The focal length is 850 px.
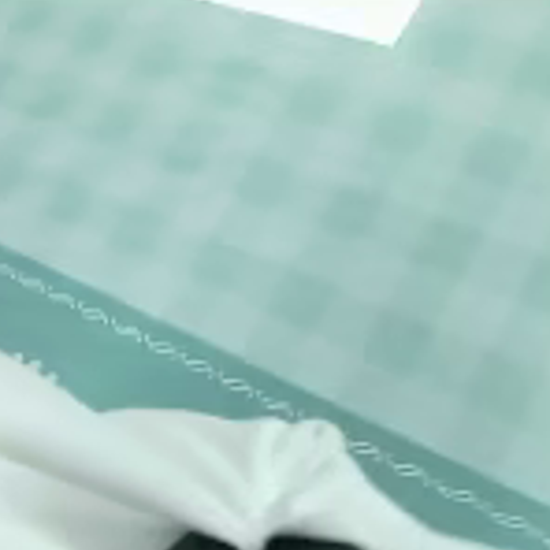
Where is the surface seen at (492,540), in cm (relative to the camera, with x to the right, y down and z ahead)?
(13.3, 16.2, 51.3)

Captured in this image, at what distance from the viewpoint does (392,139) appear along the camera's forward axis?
2.158 feet

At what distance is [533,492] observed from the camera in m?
0.52

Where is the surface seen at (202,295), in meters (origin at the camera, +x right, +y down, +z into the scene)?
(-0.056, 0.016, 0.654)

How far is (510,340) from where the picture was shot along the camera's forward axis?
56.5cm

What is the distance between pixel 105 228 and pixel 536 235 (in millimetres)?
340

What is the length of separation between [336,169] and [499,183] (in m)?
0.12

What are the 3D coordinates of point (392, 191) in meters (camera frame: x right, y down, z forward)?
(0.086, -0.061, 0.639)

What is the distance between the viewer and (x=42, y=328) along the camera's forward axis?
2.246 feet

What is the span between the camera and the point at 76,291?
69.1cm

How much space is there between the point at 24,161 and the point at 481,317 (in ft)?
1.40

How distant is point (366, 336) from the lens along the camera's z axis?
59.9cm

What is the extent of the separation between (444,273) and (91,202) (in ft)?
1.01

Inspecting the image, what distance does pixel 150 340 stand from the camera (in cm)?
65.1

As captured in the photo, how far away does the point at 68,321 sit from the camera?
680 mm

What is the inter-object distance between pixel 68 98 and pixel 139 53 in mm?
75

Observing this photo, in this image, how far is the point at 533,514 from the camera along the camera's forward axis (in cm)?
51.3

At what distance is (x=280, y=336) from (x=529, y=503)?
0.678ft
